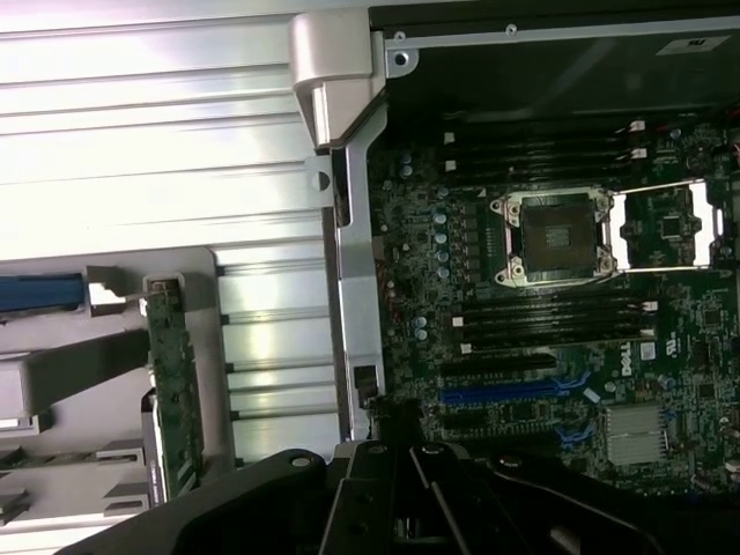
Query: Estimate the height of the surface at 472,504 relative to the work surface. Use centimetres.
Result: 28.6
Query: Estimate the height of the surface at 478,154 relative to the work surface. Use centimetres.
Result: 2.3
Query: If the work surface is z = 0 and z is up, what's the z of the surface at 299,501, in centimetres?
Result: 27.4
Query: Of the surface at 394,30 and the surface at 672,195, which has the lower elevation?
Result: surface at 672,195
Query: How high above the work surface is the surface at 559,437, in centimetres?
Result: 1.7
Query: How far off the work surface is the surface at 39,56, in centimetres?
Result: 0.0
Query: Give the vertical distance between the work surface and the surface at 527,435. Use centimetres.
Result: 1.6
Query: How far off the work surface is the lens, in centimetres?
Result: 36.9
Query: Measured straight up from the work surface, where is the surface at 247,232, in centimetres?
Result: 0.0
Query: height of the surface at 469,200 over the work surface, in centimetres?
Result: 1.9
